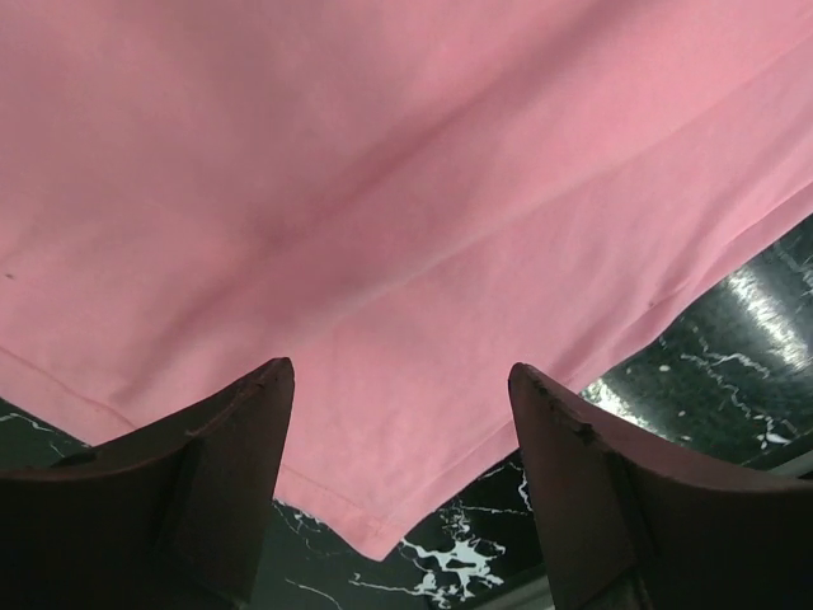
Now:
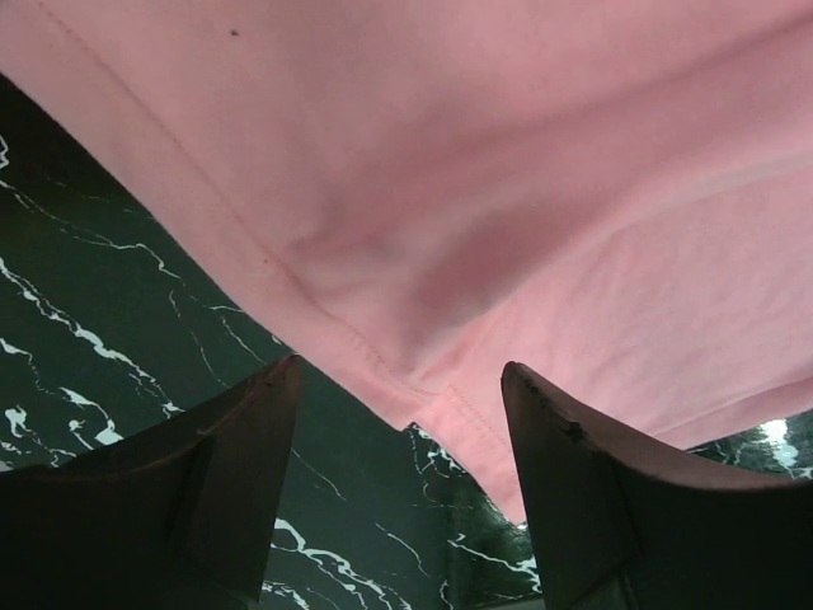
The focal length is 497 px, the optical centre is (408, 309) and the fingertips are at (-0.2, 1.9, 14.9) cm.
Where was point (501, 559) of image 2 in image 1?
[397, 587]
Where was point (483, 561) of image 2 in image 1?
[386, 592]
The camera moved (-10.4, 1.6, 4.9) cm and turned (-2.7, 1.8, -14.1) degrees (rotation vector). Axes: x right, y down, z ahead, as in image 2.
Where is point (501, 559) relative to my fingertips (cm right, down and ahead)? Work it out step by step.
In image 1: (397, 587)
Lens distortion: small
Corrected for the turn = (397, 587) rotated by (2.7, -1.8, 14.1) degrees = (319, 545)
Parallax in x = 319 − 501 = -182 px
Pixels from centre = 319 − 408 = -89 px
Depth = (focal length × move right − pixels from centre × move ahead) / parallax = (497 × (-10.4) − (-89) × 4.9) / (-182) = (-5168.8 − (-436.1)) / (-182) = -4732.7 / (-182) = 26.0 cm
Right of the camera = (x − centre x) × depth / focal length = (501 − 408) × 26.0 / 497 = 4.9 cm
Down from the camera = (y − centre y) × depth / focal length = (559 − 309) × 26.0 / 497 = 13.1 cm
From the fingertips = (right, down, depth) − fingertips = (4.9, 13.1, 26.0) − (-0.2, 1.9, 14.9) = (5.1, 11.2, 11.1) cm
Would the fingertips close on that exact spot? no
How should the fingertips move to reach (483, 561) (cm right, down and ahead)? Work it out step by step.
In image 1: (386, 592)
Lens distortion: small
Corrected for the turn = (386, 592) rotated by (2.7, -1.8, 14.1) degrees = (307, 548)
Parallax in x = 307 − 483 = -176 px
Pixels from centre = 307 − 408 = -101 px
Depth = (focal length × move right − pixels from centre × move ahead) / parallax = (497 × (-10.4) − (-101) × 4.9) / (-176) = (-5168.8 − (-494.9)) / (-176) = -4673.9 / (-176) = 26.6 cm
Right of the camera = (x − centre x) × depth / focal length = (483 − 408) × 26.6 / 497 = 4.0 cm
Down from the camera = (y − centre y) × depth / focal length = (561 − 309) × 26.6 / 497 = 13.5 cm
From the fingertips = (right, down, depth) − fingertips = (4.0, 13.5, 26.6) − (-0.2, 1.9, 14.9) = (4.2, 11.6, 11.7) cm
Would the fingertips close on that exact spot? no
